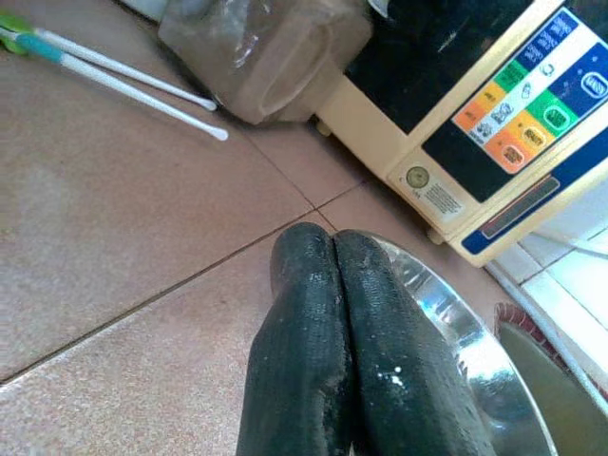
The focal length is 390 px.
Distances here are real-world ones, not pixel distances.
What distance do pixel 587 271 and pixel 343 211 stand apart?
13.85 inches

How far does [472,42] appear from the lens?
0.948ft

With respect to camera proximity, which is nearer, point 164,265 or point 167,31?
point 164,265

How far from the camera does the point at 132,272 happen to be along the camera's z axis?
15.6 cm

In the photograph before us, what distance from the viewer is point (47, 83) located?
19.7 cm

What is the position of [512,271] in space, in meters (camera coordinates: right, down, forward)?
(0.267, 0.055, 0.493)

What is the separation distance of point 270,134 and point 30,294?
225mm

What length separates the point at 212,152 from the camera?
250 mm

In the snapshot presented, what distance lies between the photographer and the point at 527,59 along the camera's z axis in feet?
0.915

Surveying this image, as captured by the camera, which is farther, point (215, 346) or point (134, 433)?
point (215, 346)

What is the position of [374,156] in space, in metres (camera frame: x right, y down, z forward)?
(0.062, -0.066, 0.348)

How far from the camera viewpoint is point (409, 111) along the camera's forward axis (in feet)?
1.059

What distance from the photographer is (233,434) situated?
0.452 feet

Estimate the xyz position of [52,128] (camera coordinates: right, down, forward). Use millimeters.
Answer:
(-121, -48, 180)

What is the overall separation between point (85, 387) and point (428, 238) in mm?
331

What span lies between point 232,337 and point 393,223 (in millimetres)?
228

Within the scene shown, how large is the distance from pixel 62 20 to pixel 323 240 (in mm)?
257

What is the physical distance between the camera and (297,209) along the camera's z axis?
10.62 inches

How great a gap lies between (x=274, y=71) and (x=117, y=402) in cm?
21.6

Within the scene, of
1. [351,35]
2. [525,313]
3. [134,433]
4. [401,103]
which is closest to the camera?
[134,433]

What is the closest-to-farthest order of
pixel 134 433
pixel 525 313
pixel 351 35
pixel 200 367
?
pixel 134 433 < pixel 200 367 < pixel 351 35 < pixel 525 313

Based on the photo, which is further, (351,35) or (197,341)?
(351,35)

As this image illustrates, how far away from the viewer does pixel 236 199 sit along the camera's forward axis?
23.3cm
